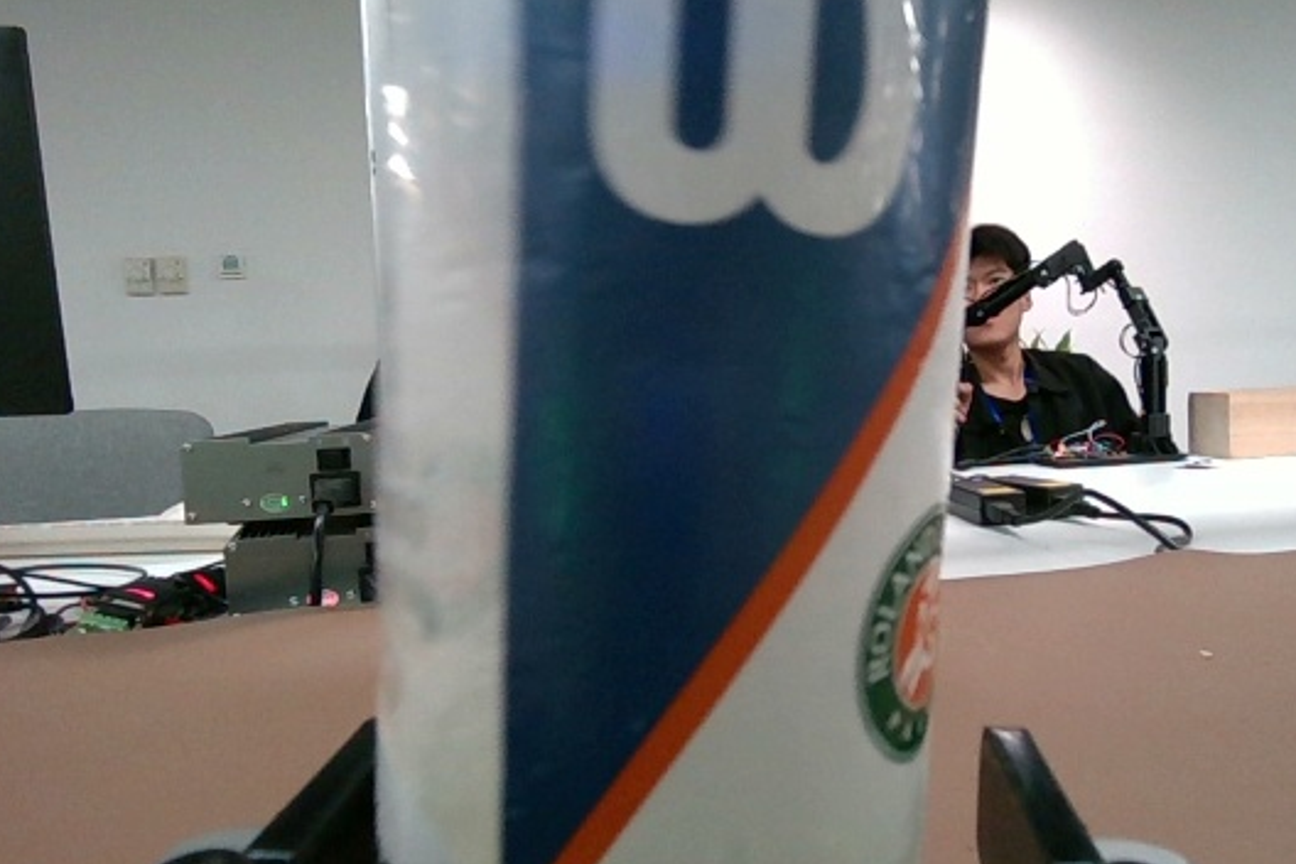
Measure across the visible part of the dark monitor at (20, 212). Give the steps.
Actual size ~ 31.3 cm
Edge pixels: (20, 30), (20, 413)
Size in pixels = 413 - 30 = 383 px
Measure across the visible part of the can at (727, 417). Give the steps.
Actual size ~ 6.3 cm
Edge pixels: (379, 417), (951, 417)
Size in pixels = 951 - 379 = 572 px
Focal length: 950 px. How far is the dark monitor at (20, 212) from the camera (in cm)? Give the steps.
Distance = focal length * actual size / size in pixels = 950 * 31.3 / 383 = 77.6 cm
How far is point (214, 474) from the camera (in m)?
0.609
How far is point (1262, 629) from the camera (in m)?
0.480
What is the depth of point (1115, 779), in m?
0.321
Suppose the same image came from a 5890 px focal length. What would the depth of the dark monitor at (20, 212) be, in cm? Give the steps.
Distance = focal length * actual size / size in pixels = 5890 * 31.3 / 383 = 481.3 cm
